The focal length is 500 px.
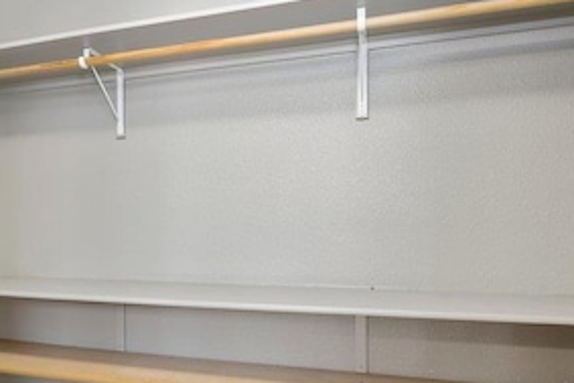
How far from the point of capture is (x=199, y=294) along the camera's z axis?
1.75 m

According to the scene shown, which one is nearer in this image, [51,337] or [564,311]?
[564,311]

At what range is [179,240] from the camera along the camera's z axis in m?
2.07

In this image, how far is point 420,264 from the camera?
1.94m

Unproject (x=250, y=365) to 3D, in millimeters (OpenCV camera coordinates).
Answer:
(-164, 707, 1962)

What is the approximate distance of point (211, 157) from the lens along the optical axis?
2.07 metres

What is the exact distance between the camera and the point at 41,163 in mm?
2188

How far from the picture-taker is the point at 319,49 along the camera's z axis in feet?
6.58

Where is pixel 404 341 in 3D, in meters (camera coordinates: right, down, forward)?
(0.40, 0.56, 1.92)

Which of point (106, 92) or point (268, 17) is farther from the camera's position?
point (106, 92)

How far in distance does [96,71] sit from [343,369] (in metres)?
1.60

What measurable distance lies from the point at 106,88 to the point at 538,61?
1634 millimetres

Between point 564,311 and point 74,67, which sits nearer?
point 564,311

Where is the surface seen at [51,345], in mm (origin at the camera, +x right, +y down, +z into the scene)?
(-1101, 721, 2081)

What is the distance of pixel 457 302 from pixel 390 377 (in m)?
0.43

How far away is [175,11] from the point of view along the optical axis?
2136 millimetres

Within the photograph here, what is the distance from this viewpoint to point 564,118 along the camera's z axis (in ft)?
6.28

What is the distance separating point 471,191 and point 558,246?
32 centimetres

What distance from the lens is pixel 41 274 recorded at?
2150mm

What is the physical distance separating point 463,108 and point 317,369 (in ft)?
3.55

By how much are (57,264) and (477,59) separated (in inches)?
74.1
